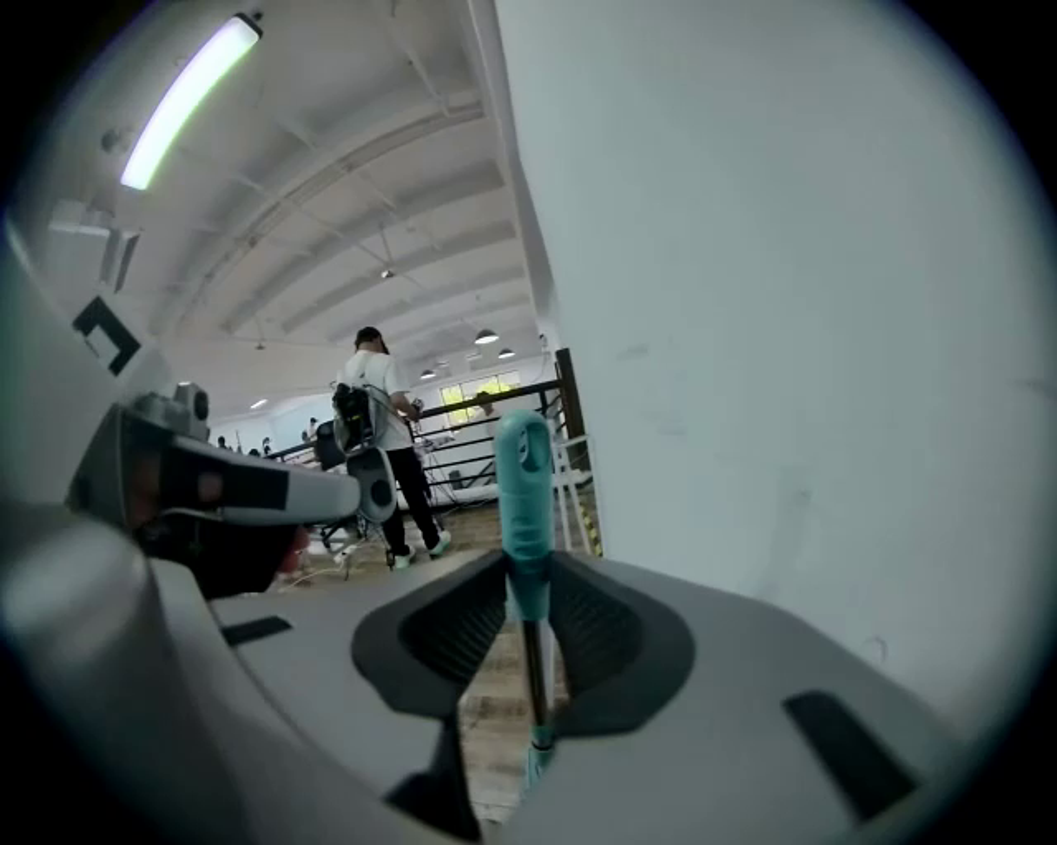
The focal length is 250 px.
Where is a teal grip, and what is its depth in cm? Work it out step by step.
Pixel: (522, 438)
Edge pixels: (500, 516), (551, 513)
Span in pixels = √((551 − 500)² + (516 − 513)²) = 51 px
True span ≈ 2.2 cm
Distance from the camera = focal length × true span ÷ span in pixels = 250 × 2.2 ÷ 51 = 10.8 cm
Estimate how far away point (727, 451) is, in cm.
15.7
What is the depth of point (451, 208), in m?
2.571
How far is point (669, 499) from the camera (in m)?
0.281
